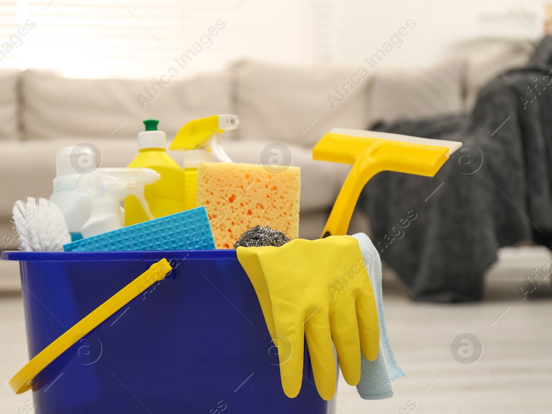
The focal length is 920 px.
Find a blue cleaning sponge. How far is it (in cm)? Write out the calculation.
Position in the image: (155, 235)
Edges: (64, 246), (210, 229)
Size in the image = √((210 − 64)² + (246 − 229)²) = 147 px
Actual size ≈ 14.4 cm
Depth = focal length × actual size / size in the image = 920 × 14.4 / 147 = 90.1 cm
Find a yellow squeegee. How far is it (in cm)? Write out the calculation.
Position in the image: (374, 162)
Edges: (334, 202), (459, 142)
Size in the image = √((459 − 334)² + (202 − 142)²) = 139 px
Actual size ≈ 14.7 cm
Depth = focal length × actual size / size in the image = 920 × 14.7 / 139 = 97.3 cm
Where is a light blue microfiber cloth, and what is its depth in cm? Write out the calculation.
Position in the image: (385, 359)
Edges: (362, 233), (381, 397)
Size in the image = √((381 − 362)² + (397 − 233)²) = 165 px
Actual size ≈ 16.5 cm
Depth = focal length × actual size / size in the image = 920 × 16.5 / 165 = 92.0 cm
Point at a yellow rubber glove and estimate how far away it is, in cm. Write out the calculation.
Position in the image: (316, 308)
Edges: (290, 242), (351, 385)
Size in the image = √((351 − 290)² + (385 − 242)²) = 155 px
Actual size ≈ 14.5 cm
Depth = focal length × actual size / size in the image = 920 × 14.5 / 155 = 86.1 cm
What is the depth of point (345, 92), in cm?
326.5
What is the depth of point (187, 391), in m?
0.894
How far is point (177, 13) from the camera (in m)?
3.986
